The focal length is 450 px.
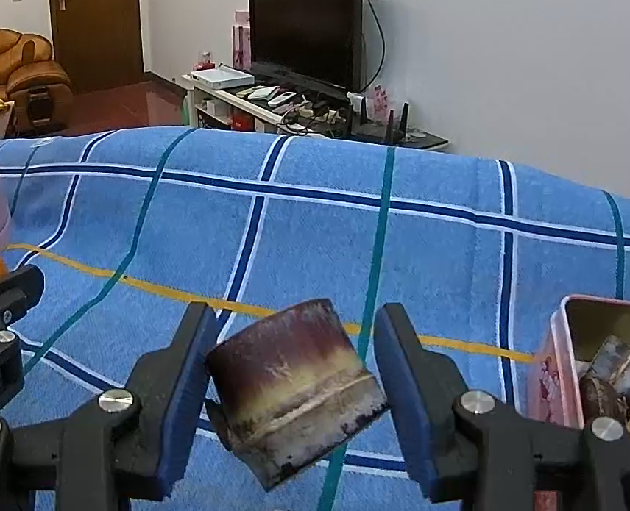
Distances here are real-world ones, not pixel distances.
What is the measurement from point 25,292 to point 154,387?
0.11 m

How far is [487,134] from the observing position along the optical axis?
1.36 metres

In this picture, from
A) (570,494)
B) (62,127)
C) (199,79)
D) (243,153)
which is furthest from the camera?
(62,127)

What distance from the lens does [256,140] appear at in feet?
1.03

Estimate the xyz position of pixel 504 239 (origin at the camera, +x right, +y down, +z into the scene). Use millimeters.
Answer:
(113, -7, 254)

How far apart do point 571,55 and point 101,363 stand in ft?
4.29

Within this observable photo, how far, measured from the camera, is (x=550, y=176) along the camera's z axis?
0.896 feet

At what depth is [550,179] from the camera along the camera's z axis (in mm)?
269

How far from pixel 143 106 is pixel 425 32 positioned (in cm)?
270.1

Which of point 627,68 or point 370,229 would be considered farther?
point 627,68

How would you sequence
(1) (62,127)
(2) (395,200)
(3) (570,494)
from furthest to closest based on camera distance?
(1) (62,127), (2) (395,200), (3) (570,494)

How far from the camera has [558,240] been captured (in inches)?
9.77

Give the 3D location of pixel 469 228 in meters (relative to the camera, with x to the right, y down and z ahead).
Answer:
(0.092, -0.015, 0.259)

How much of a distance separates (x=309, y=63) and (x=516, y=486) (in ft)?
6.23

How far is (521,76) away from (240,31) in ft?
5.16

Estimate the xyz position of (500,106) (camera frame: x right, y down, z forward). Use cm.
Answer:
(59.1, -45.2, 128.8)

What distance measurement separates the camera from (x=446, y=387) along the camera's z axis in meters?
0.09

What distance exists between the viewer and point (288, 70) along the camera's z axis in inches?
74.62

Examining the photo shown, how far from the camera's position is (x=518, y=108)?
1.23m

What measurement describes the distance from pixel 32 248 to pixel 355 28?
59.20 inches

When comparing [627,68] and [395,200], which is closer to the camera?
[395,200]

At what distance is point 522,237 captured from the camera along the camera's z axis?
0.25 m

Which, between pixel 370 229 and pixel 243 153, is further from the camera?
pixel 243 153
